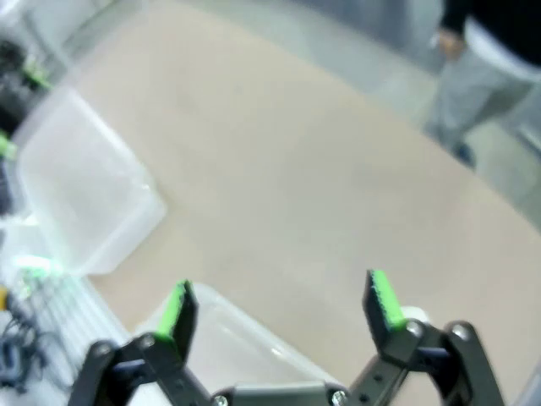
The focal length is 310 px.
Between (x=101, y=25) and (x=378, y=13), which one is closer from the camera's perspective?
(x=378, y=13)

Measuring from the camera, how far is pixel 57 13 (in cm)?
178.2

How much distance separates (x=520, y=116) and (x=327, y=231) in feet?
6.059

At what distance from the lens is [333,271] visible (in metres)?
0.451

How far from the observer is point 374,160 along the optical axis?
500mm

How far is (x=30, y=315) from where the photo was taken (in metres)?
0.597

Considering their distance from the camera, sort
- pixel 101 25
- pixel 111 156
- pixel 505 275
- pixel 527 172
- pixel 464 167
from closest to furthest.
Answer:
1. pixel 505 275
2. pixel 464 167
3. pixel 111 156
4. pixel 527 172
5. pixel 101 25

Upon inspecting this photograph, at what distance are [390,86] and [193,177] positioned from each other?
1.455 metres

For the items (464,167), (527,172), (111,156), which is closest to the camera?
(464,167)

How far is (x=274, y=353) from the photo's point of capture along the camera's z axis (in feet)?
1.379

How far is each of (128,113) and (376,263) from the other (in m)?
0.564

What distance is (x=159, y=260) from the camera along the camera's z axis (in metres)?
0.486

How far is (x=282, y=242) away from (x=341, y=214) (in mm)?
102

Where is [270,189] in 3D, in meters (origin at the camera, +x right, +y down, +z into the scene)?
(-0.001, -0.033, 0.503)

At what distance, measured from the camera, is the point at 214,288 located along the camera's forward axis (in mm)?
462

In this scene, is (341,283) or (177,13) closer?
(341,283)

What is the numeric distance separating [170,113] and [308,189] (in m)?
0.316

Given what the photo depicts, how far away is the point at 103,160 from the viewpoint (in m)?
0.562

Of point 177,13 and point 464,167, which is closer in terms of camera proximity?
point 464,167

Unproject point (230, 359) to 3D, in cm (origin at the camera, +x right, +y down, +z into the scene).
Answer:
(-6.1, 22.7, 42.4)

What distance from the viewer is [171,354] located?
0.089m

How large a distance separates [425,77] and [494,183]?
73.1 cm

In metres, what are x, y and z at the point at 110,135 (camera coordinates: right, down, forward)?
(-0.338, -0.154, 0.577)
